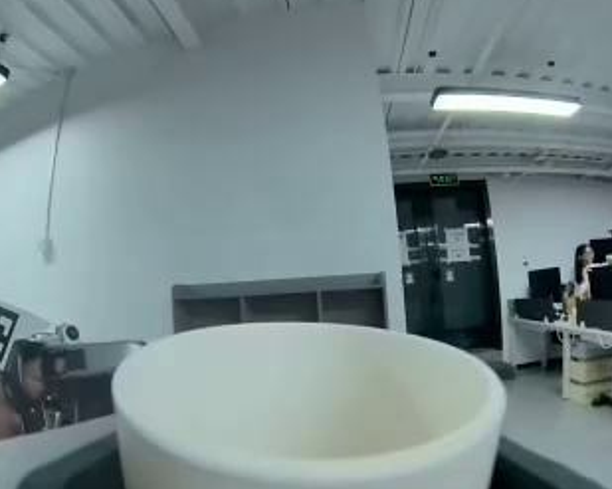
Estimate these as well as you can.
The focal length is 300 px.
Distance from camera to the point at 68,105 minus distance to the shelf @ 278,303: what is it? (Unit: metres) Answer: 0.38
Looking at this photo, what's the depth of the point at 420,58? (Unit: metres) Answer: 2.00
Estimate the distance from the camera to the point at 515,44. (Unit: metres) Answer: 1.72
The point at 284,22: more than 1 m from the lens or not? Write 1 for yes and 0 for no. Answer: 1
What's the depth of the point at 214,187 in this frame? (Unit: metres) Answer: 1.40
